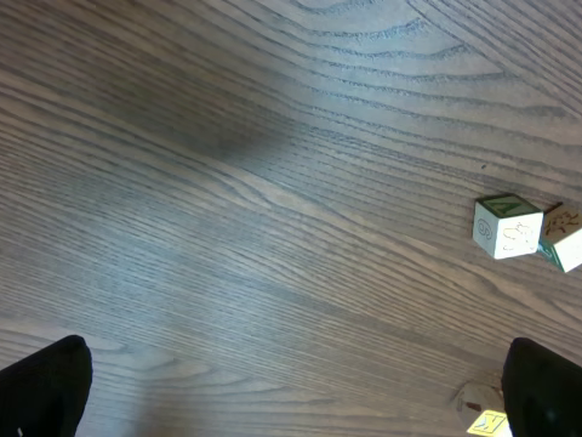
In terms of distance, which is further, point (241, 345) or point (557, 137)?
point (241, 345)

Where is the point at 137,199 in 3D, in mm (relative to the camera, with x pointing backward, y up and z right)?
(-243, 12, -95)

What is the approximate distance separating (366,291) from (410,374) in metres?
0.104

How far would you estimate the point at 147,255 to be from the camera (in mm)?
261

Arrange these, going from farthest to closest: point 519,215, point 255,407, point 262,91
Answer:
point 255,407 → point 519,215 → point 262,91

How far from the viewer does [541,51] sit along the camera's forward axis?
23.1cm

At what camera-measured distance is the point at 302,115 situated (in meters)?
0.232

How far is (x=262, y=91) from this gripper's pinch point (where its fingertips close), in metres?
0.167

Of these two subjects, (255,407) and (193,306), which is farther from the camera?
(255,407)

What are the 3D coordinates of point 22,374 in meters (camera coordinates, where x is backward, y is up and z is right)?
(-0.073, -0.029, -0.050)

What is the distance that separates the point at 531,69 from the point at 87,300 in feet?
1.059

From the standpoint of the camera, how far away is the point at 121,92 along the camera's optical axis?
215mm

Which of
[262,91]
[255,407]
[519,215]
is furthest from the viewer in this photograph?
[255,407]

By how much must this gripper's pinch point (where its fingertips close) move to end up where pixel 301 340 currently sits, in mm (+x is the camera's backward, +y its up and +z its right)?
(-214, -62, 9)

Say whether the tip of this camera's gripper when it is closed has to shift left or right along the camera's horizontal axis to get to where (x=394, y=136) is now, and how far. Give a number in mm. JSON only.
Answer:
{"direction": "right", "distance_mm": 65}

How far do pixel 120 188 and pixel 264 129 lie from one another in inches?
3.73

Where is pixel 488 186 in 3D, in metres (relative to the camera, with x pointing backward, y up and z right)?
(-0.267, 0.022, 0.134)

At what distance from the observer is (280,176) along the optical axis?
24.7 cm

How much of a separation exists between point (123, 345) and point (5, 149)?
6.10 inches

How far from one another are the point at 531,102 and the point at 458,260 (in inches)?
4.61

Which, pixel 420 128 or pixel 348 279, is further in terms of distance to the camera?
pixel 348 279

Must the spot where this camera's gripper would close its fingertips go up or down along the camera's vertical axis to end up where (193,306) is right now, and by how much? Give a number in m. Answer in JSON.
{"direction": "down", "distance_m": 0.029}

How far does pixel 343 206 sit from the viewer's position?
10.31 inches

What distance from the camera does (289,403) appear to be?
1.119 ft

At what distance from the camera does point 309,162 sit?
0.804 ft

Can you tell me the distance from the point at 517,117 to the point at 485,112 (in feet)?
0.074

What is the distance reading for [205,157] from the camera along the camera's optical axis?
0.774 feet
